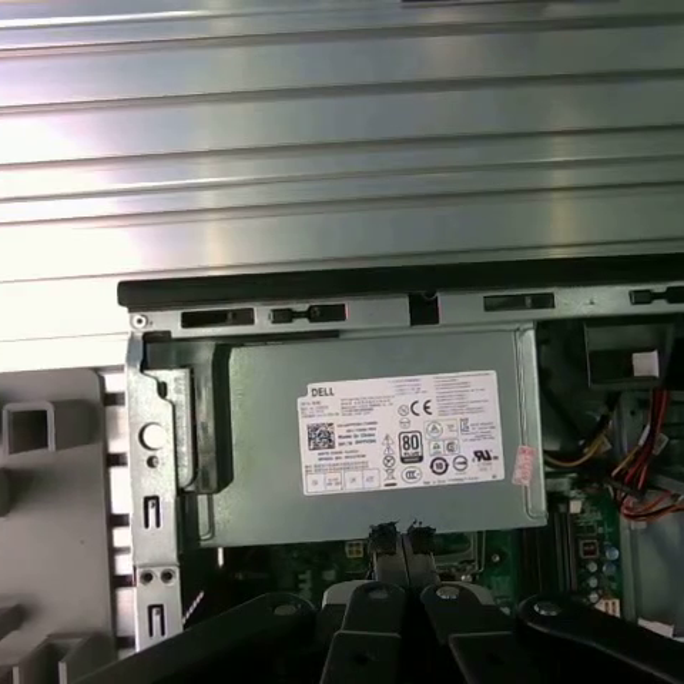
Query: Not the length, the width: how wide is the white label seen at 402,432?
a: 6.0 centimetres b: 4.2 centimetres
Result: b
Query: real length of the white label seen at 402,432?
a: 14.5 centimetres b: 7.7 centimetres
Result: b
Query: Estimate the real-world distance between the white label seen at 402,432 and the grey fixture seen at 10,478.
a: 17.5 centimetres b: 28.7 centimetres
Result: b
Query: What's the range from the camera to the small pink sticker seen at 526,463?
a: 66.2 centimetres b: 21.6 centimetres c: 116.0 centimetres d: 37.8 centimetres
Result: b
